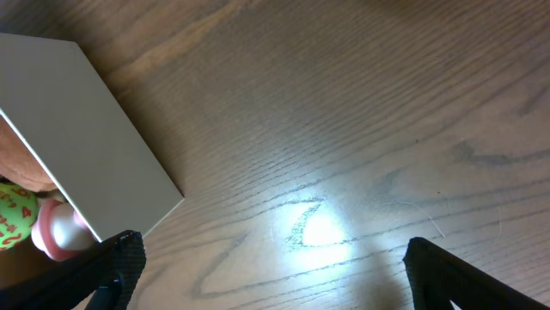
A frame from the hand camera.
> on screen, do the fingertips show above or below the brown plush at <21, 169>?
Below.
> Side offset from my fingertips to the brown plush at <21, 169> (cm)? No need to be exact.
Left: 20 cm.
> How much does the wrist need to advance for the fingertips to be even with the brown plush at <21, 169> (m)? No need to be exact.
0.12 m.
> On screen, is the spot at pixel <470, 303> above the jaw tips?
No.
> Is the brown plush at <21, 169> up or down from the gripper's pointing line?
Down.
